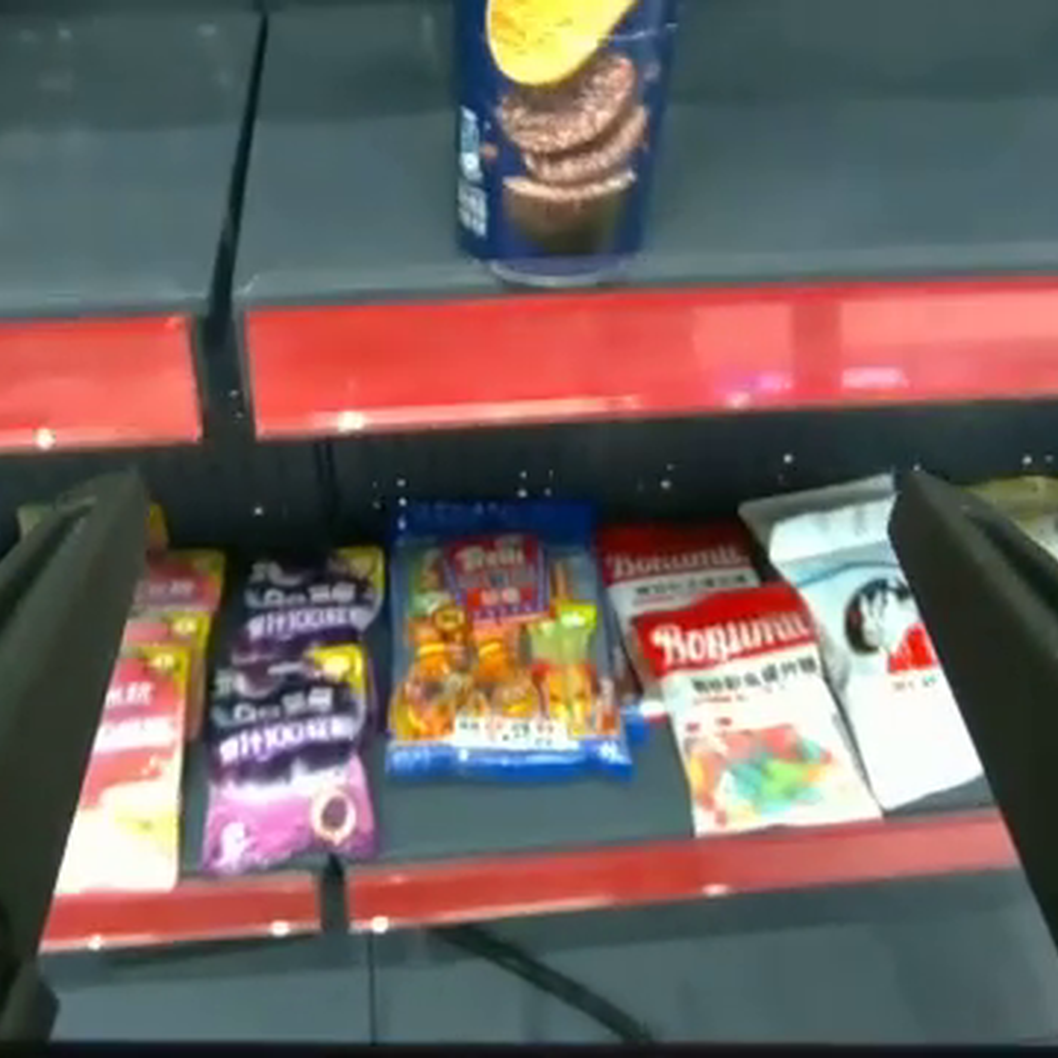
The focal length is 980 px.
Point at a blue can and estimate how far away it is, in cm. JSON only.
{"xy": [562, 60], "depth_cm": 26.3}
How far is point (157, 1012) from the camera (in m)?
0.91
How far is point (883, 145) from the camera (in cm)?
38.2
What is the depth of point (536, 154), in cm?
28.3
